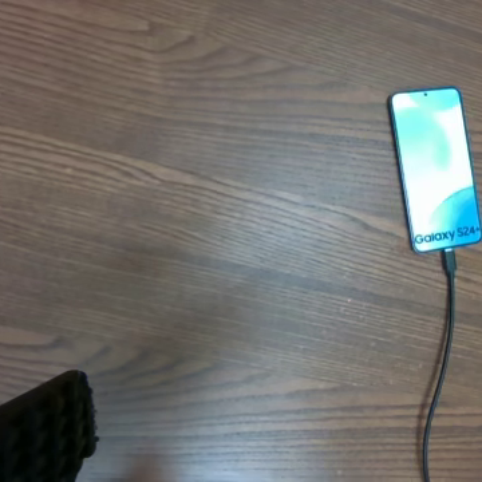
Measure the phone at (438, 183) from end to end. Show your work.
Real size: about 15.5 cm
Opposite edges: (423, 90), (449, 248)
Size in the image = sqrt((449 - 423)^2 + (248 - 90)^2) = 160 px
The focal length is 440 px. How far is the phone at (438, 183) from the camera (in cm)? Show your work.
Depth = focal length * real size / size in the image = 440 * 15.5 / 160 = 42.6 cm
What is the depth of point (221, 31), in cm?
39.4
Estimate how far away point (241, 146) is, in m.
0.396
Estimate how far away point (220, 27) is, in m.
0.394
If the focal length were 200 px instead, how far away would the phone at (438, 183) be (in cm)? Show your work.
Depth = focal length * real size / size in the image = 200 * 15.5 / 160 = 19.4 cm
